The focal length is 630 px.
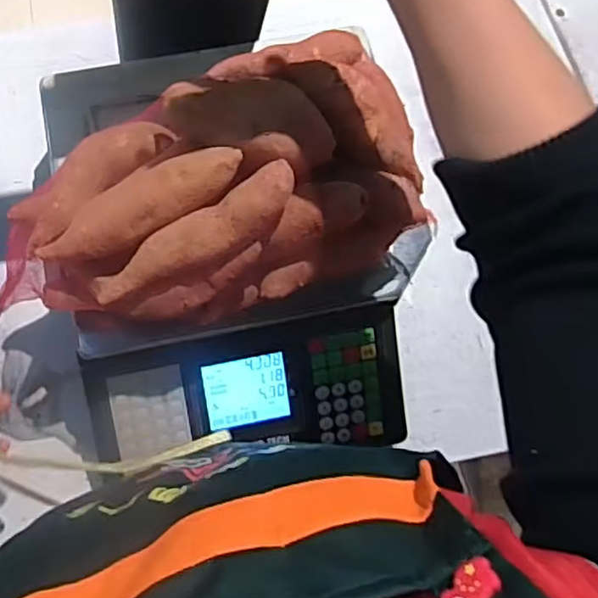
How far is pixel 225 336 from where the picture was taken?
61.1 centimetres

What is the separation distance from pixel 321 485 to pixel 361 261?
9.80 inches

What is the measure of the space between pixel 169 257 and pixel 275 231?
87 mm

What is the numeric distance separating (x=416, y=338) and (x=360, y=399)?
13.6 centimetres

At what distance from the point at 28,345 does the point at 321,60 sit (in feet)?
1.503

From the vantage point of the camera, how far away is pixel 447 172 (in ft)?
1.322

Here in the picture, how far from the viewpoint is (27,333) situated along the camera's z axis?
0.694 m

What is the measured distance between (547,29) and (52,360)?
0.795m

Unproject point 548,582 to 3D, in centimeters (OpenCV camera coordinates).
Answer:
(8.4, 9.8, 26.7)

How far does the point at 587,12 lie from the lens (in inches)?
36.17

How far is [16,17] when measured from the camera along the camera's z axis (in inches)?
60.68

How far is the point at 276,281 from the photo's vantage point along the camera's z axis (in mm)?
532

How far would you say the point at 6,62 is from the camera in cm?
72.0

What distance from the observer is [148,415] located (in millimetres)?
617

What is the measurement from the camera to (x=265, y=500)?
0.358 m

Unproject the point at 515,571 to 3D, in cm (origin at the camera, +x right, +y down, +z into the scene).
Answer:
(7.5, 9.7, 27.4)

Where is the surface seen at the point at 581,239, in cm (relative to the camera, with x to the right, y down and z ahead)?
(13.5, -3.4, 34.6)
